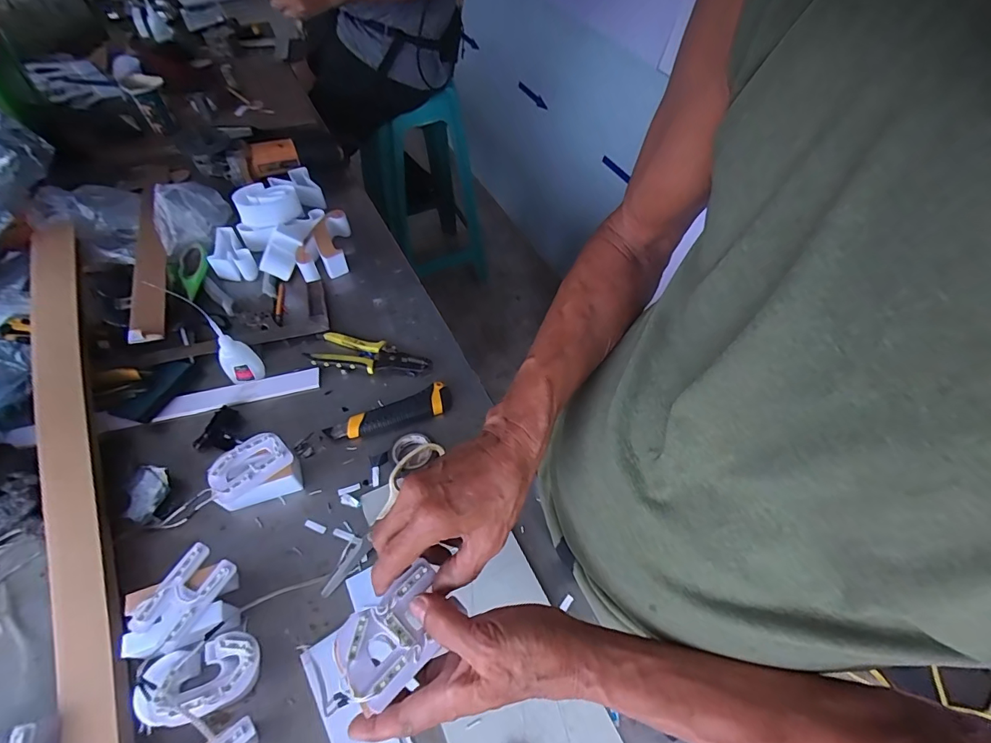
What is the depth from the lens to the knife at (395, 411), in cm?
57.3
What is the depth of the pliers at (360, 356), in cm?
62.7
